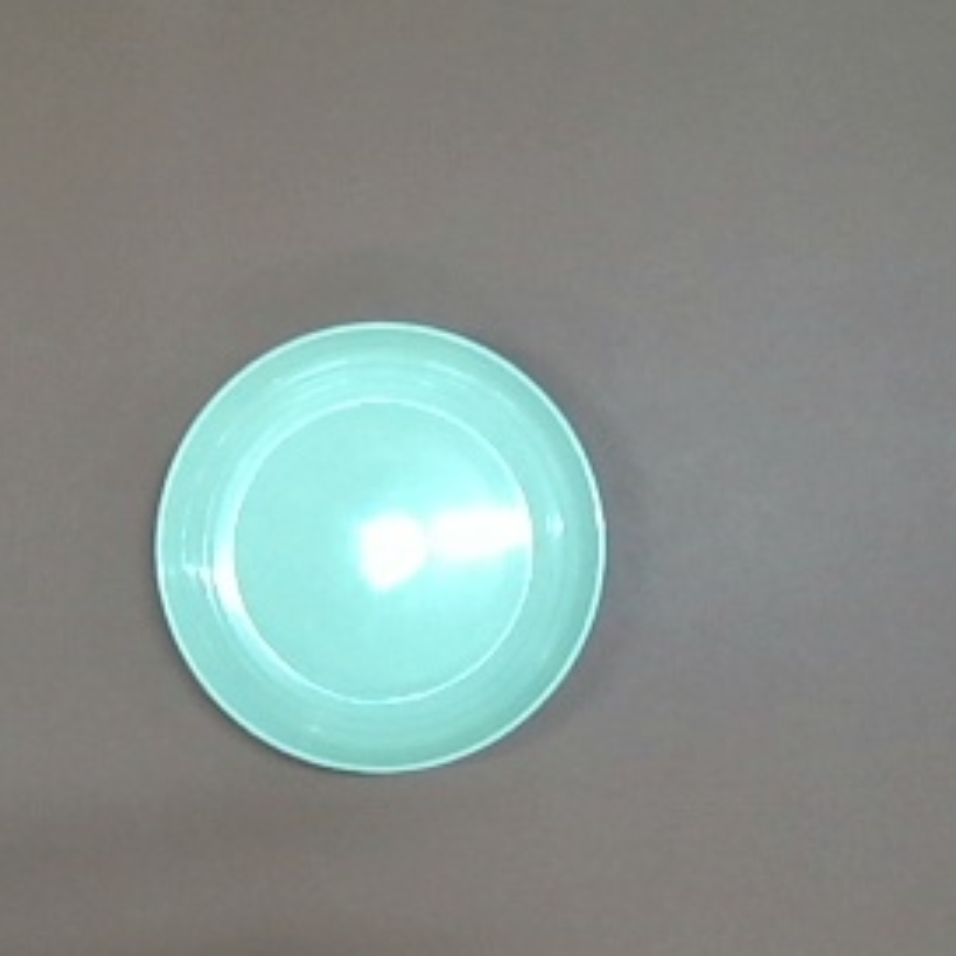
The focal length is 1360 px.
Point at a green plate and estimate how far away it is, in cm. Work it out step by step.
Pixel: (376, 523)
Edge pixels: (381, 323), (381, 772)
Size in pixels = 772 - 323 = 449 px
Real size ≈ 19.9 cm
Depth = focal length · real size / size in pixels = 1360 · 19.9 / 449 = 60.3 cm
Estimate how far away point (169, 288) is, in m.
0.621
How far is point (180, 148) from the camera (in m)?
0.620
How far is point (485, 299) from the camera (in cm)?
61.7
